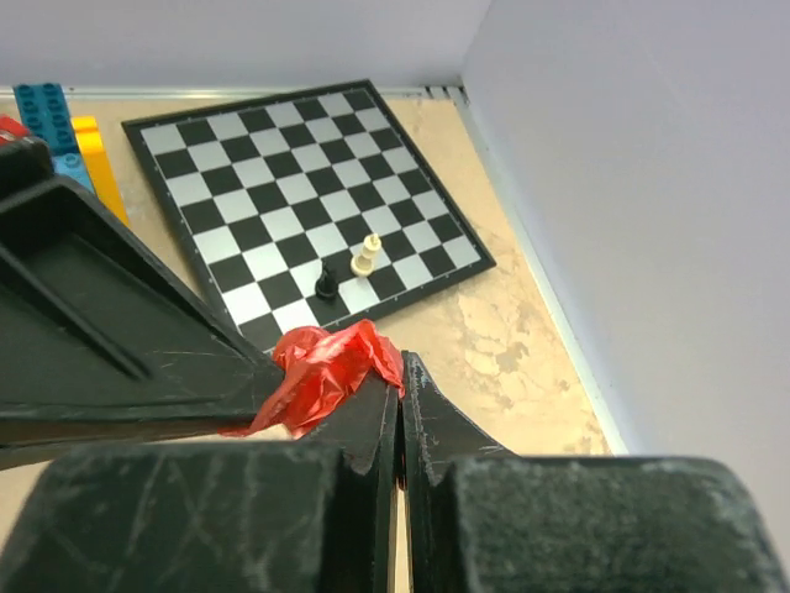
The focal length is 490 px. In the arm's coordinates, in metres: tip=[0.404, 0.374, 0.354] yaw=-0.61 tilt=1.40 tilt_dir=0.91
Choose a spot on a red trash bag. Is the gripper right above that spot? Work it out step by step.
Red trash bag: pixel (327, 365)
Where the gripper would land: (291, 498)
Error right in the picture ≈ -0.024 m, ignoring height (the point only appears right of the landing spot because of the viewpoint)
Error up in the picture ≈ -0.009 m, ignoring height (the point only appears above the landing spot because of the viewpoint)
Picture right, in the arm's axes = (cos(yaw), sin(yaw)) = (cos(-0.61), sin(-0.61)) = (0.820, -0.573)
Picture up, in the arm's axes = (-sin(yaw), cos(yaw)) = (0.573, 0.820)
Move = error right × picture right + error up × picture up = -0.024 × (0.820, -0.573) + (-0.009) × (0.573, 0.820) = (-0.025, 0.006) m
New position = tip + move = (0.404, 0.374) + (-0.025, 0.006) = (0.379, 0.380) m
Length of the move = √((-0.025)² + 0.006²) = 0.026 m
Lined up (within 0.02 m)? 0.026 ≥ 0.02, so no
